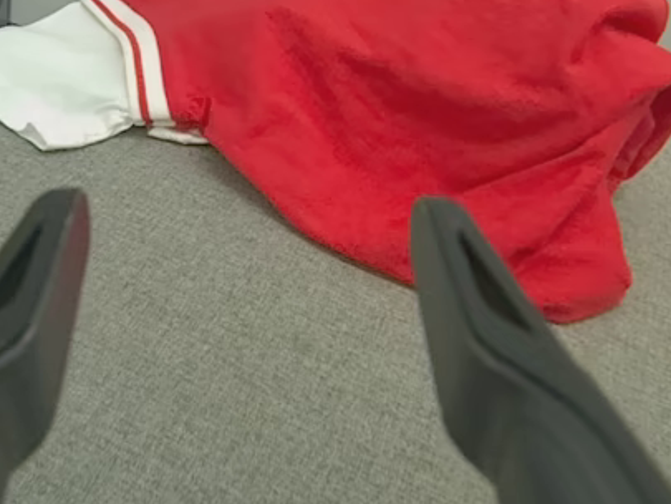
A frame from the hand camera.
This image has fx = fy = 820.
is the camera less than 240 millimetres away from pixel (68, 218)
yes
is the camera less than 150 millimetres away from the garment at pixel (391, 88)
no
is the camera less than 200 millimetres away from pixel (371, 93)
no
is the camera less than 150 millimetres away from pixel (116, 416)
no
